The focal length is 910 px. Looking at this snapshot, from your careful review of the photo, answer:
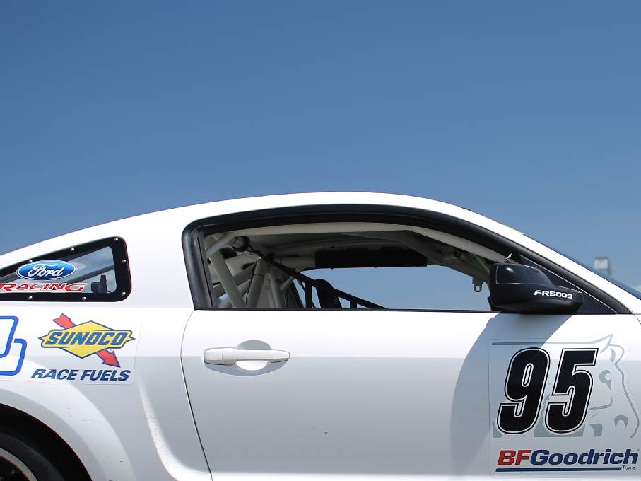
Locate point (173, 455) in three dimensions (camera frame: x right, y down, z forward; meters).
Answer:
(-0.47, 0.71, 3.04)

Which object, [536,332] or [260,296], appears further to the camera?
[260,296]

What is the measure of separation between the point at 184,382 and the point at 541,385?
118 centimetres

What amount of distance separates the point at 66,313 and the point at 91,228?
0.35 meters

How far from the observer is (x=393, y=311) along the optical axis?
10.1 feet

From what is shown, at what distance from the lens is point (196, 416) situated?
3.04 m

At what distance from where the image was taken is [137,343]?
3.16 metres

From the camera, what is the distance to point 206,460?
302 cm

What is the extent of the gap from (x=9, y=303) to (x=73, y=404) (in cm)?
49

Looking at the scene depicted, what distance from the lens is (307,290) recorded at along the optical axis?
4.19m

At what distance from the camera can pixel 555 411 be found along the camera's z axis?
9.34 feet

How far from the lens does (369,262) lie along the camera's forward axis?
4003 mm

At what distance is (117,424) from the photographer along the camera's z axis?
10.2 ft

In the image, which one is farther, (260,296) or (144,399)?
(260,296)

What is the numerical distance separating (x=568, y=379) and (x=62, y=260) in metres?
1.84

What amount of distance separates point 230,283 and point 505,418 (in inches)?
49.0

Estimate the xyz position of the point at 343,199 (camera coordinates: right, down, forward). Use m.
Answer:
(0.09, -0.14, 3.37)

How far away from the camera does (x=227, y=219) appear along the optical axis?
11.3 feet

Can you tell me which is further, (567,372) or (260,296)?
(260,296)

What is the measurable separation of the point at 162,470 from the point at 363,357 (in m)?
0.76

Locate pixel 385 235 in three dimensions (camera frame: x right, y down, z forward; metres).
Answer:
(0.27, -0.01, 3.62)
